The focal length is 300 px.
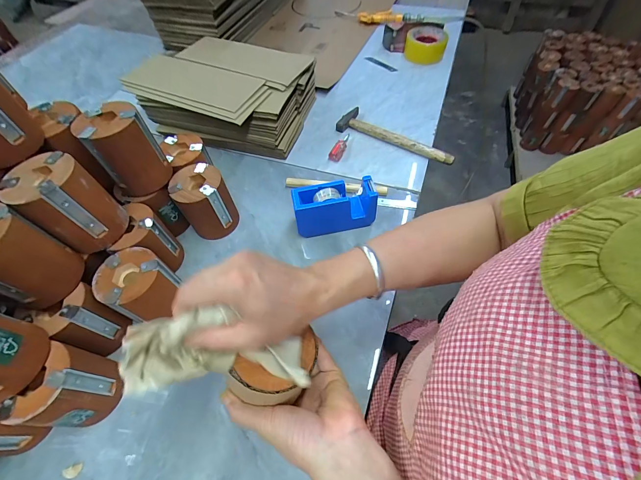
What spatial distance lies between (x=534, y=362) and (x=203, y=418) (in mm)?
359

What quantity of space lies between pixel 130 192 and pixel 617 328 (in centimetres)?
50.7

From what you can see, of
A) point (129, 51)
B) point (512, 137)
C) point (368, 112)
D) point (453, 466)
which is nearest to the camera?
point (453, 466)

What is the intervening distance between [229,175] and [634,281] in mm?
562

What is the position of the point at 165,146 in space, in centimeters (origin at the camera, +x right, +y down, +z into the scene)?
(-24.8, -15.0, 48.4)

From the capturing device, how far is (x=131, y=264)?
0.381 metres

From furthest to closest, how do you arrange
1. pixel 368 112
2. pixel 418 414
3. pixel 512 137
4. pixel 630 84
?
pixel 512 137, pixel 630 84, pixel 368 112, pixel 418 414

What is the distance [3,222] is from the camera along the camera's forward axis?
0.944 ft

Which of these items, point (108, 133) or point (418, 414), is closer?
point (418, 414)

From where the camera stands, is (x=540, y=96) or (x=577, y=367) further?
(x=540, y=96)

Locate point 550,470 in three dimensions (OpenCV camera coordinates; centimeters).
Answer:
(9.3, 9.3, 12.2)

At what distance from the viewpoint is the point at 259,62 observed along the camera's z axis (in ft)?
2.087

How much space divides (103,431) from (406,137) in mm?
645

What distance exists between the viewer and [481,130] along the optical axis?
1.504 meters

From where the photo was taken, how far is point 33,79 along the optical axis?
724 mm

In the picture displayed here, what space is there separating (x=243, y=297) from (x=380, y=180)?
0.389 metres

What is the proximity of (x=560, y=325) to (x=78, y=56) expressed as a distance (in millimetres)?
1103

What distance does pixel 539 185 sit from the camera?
25.4 cm

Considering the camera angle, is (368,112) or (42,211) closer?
(42,211)

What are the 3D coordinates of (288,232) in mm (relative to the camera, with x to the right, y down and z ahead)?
(-55, -13, 517)

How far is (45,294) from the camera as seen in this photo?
334mm

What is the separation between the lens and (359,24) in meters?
0.809

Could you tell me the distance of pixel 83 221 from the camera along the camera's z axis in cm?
34.9
